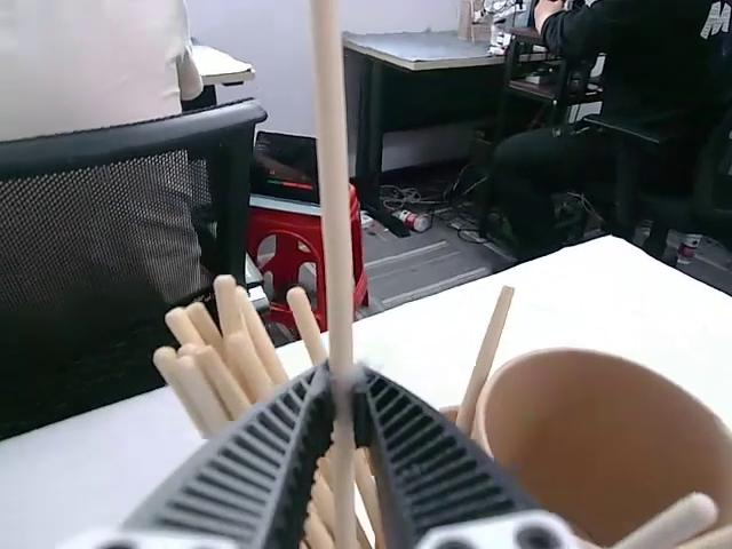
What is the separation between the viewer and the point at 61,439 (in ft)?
1.181

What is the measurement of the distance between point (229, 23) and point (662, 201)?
4.905ft

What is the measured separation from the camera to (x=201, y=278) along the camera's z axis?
65.8 cm

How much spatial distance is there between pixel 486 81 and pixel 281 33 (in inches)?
37.95

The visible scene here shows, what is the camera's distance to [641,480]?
7.11 inches

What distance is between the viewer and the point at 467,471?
9.1cm

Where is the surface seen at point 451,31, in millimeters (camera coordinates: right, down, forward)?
(385, -1104, 2346)

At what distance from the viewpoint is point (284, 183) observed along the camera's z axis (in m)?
1.354

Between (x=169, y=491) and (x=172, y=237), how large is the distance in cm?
55.2

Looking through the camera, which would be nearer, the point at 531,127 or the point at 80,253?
the point at 80,253

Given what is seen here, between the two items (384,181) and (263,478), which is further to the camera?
(384,181)

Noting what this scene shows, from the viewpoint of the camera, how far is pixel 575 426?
0.619 feet

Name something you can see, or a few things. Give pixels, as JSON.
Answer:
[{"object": "single pale wooden chopstick", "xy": [329, 173]}]

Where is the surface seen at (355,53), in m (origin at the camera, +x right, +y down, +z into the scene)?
(-0.043, -0.886, 2.063)

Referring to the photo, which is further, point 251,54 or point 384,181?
point 384,181

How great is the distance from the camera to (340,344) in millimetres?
123

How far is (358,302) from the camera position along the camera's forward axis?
1576 mm

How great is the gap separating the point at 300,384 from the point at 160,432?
297 millimetres
